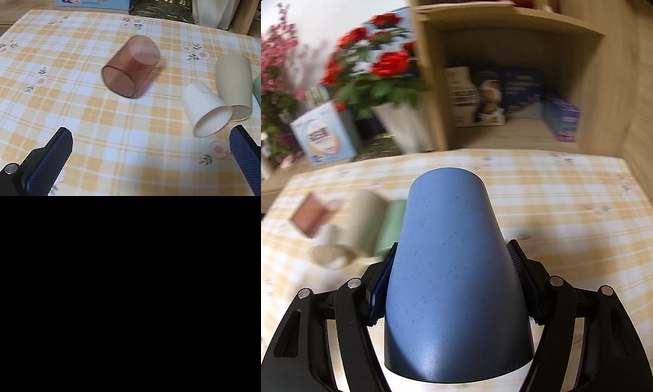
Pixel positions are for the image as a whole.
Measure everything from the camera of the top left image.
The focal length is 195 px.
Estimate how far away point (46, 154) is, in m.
0.078
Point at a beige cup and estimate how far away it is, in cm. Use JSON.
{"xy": [235, 86], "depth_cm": 29.4}
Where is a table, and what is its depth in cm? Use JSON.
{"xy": [120, 178], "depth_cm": 22.5}
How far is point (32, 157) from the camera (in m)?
0.073
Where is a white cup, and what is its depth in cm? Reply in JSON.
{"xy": [206, 110], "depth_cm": 24.9}
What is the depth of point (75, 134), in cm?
26.4
